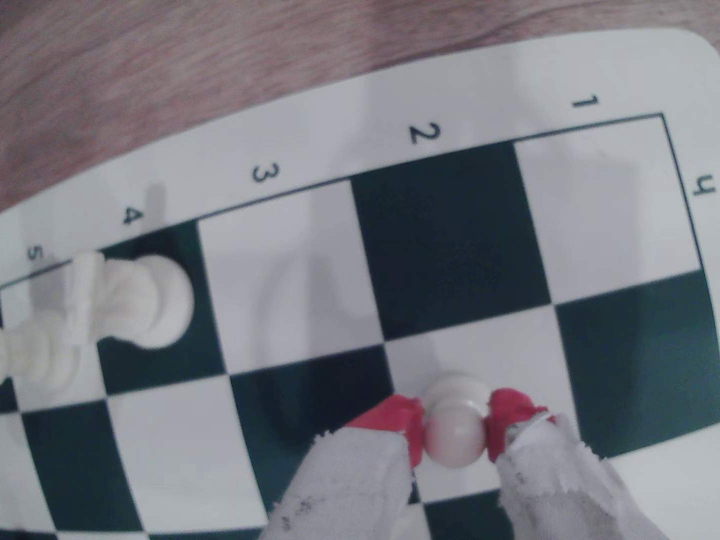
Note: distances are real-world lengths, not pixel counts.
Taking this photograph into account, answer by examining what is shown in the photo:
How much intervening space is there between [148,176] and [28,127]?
2.17 inches

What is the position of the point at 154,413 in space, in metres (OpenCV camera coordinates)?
(-0.052, 0.035, 0.142)

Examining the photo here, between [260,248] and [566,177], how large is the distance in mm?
71

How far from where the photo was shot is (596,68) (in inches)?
5.11

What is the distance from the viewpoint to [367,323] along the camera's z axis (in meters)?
0.14

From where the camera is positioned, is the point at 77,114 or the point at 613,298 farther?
the point at 77,114

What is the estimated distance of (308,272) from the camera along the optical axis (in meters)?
0.14

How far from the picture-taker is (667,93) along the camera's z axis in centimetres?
12.7

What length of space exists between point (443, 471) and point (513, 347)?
0.104 feet

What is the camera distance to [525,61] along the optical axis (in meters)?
0.13

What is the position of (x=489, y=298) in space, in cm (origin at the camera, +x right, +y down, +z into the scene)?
(2.8, 0.6, 13.1)

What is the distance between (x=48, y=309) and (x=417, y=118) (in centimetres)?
11.1

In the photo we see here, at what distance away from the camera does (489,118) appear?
133 mm

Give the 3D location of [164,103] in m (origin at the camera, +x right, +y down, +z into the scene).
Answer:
(-0.052, -0.043, 0.147)

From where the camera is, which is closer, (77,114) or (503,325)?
(503,325)

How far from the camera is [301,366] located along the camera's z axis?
137 millimetres

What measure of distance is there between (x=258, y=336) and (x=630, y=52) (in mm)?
111

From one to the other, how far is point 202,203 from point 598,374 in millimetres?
99

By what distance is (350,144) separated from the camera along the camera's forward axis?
13.8cm

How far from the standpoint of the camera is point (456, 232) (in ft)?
0.44
